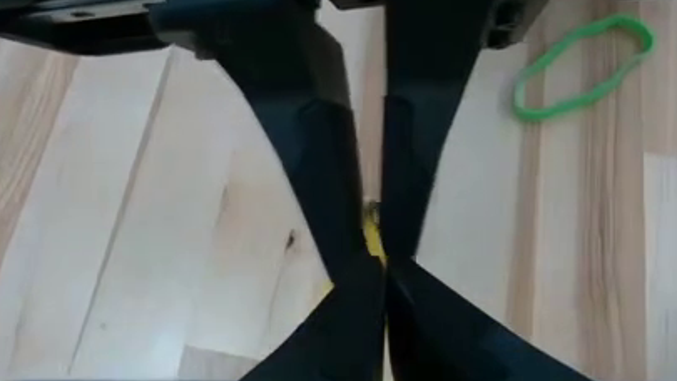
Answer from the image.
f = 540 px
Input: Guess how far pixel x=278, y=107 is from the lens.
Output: 0.117 meters
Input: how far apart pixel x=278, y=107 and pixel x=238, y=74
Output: 0.011 meters
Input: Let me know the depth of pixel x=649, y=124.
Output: 0.238 meters
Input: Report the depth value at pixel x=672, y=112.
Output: 0.239 meters
